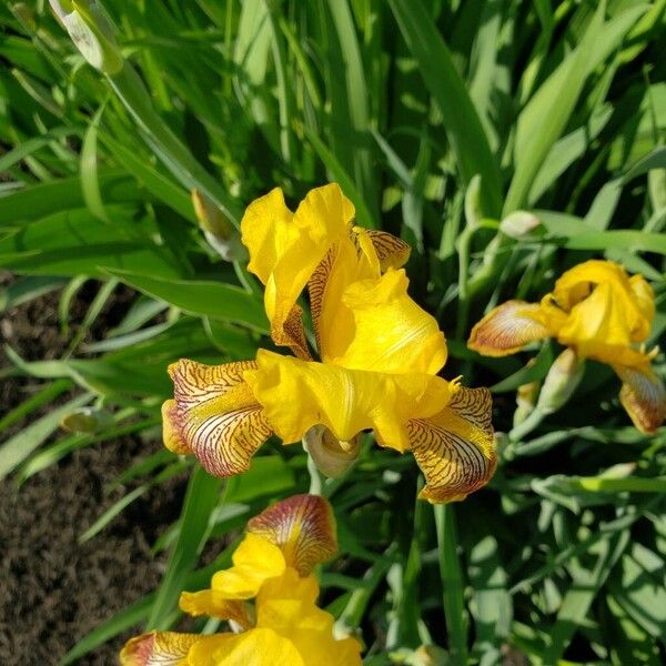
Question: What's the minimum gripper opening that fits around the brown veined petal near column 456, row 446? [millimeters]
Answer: 40mm

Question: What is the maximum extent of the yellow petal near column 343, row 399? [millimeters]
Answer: 57mm

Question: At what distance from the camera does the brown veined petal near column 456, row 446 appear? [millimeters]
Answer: 388mm

